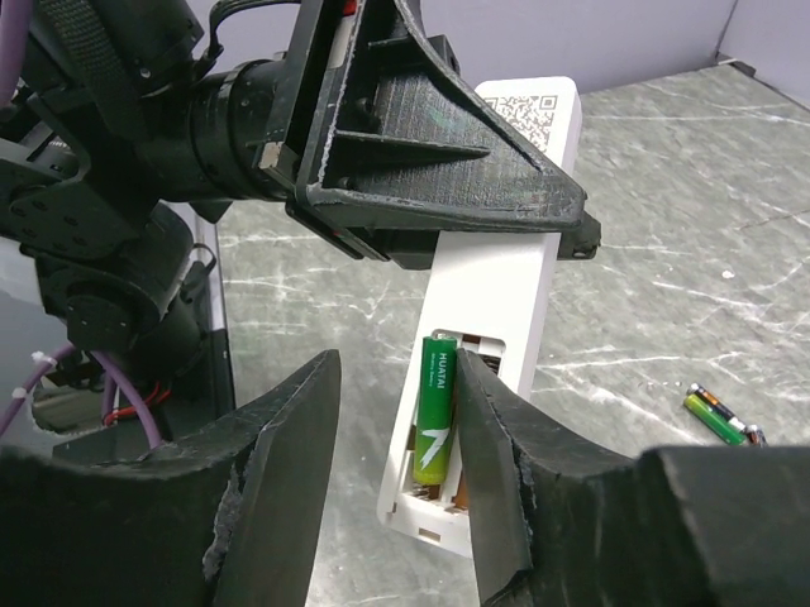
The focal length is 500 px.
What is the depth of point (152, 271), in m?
0.296
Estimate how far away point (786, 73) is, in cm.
65.1
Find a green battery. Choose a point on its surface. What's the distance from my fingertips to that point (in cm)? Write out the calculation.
Where the fingertips would meet: at (396, 362), depth: about 14.9 cm
Green battery: at (434, 414), depth: about 14.2 cm
Forward = object depth - fingertip depth = 14.2 - 14.9 = -0.7 cm
Right of the fingertips: about 1.1 cm
Down from the fingertips: about 1.4 cm
Straight-line distance = sqrt(forward^2 + right^2 + down^2) = sqrt((-0.7)^2 + 1.1^2 + 1.4^2) = 1.9 cm
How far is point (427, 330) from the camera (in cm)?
15.5
